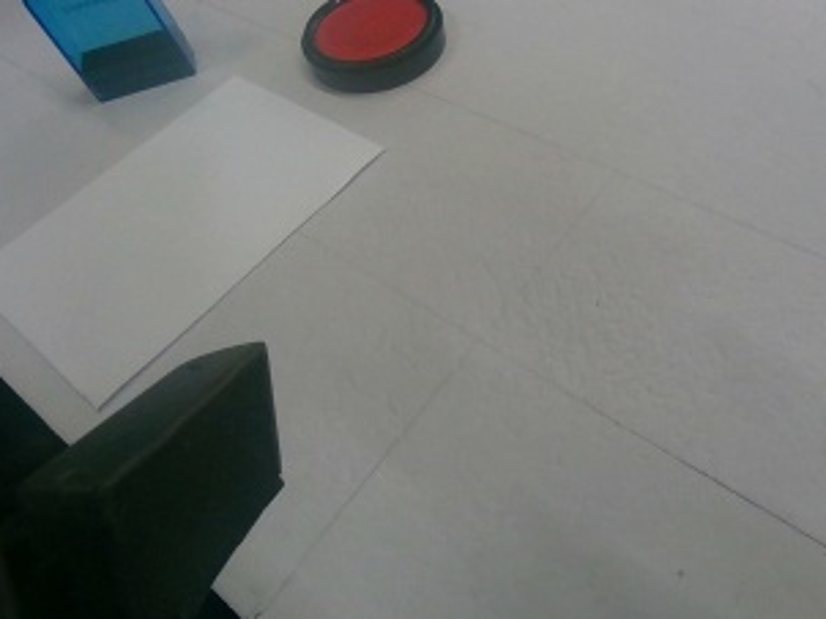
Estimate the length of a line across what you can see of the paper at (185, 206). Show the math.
True size ≈ 14.7 cm
Edges: (32, 341), (300, 107)
Size in the image = √((300 − 32)² + (341 − 107)²) = 356 px
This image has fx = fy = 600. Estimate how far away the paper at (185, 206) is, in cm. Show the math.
Depth = focal length × true size / size in the image = 600 × 14.7 / 356 = 24.8 cm
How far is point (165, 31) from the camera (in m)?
0.277
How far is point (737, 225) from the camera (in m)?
0.218
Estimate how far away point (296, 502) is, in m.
0.182
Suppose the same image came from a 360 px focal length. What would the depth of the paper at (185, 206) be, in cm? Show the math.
Depth = focal length × true size / size in the image = 360 × 14.7 / 356 = 14.9 cm
